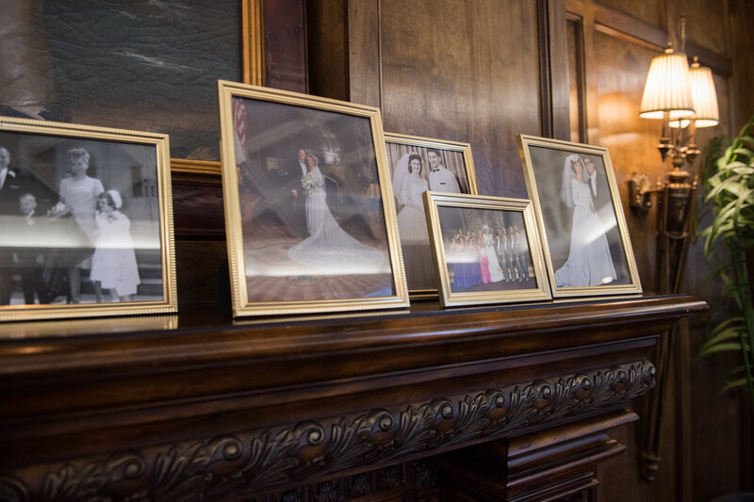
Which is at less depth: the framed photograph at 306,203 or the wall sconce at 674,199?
framed photograph
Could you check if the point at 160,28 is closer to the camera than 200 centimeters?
Yes.
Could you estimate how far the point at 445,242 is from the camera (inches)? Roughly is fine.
37
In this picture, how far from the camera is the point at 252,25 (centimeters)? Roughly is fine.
107
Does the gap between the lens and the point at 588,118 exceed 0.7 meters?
Yes.
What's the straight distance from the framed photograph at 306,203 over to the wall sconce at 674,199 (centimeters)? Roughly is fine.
117
